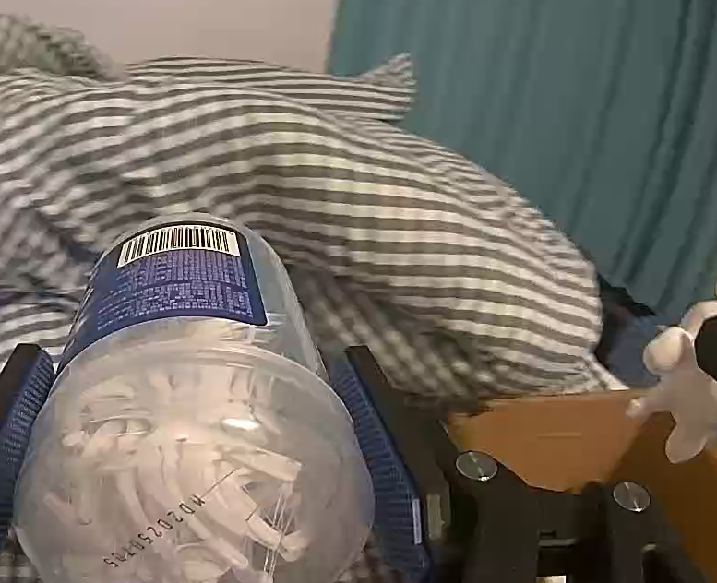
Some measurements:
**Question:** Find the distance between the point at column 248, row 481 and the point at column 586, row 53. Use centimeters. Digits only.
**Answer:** 214.7

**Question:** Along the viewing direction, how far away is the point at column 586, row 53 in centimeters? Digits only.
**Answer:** 184.6

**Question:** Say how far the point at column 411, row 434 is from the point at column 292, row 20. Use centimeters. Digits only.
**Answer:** 137.0

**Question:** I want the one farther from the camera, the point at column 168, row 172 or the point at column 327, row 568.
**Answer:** point at column 168, row 172

